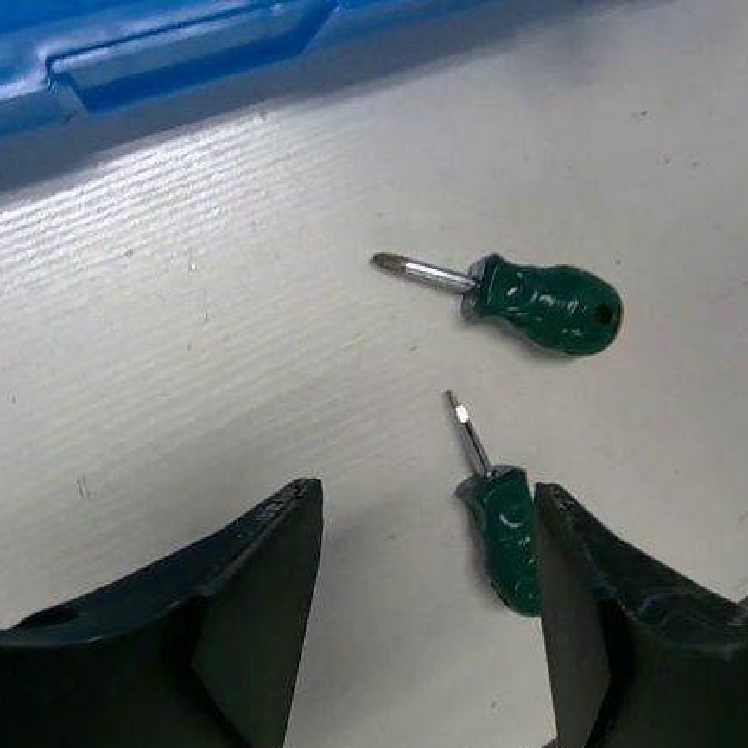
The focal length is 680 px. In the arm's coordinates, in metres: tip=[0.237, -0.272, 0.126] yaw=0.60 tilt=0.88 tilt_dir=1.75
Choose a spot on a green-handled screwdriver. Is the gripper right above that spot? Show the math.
Green-handled screwdriver: pixel (558, 306)
Going straight down, the gripper lands at: (301, 439)
Offset right in the image ≈ 0.089 m
Offset up in the image ≈ 0.048 m
Image right, in the arm's axes = (cos(yaw), sin(yaw)) = (cos(0.60), sin(0.60)) = (0.825, 0.565)
Image up, in the arm's axes = (-sin(yaw), cos(yaw)) = (-0.565, 0.825)
Move = offset right · image right + offset up · image up = 0.089 · (0.825, 0.565) + 0.048 · (-0.565, 0.825) = (0.046, 0.090) m
New position = tip + move = (0.237, -0.272) + (0.046, 0.090) = (0.283, -0.182) m
Length of the move = √(0.046² + 0.090²) = 0.101 m
Lined up (within 0.02 m)? 0.101 ≥ 0.02, so no
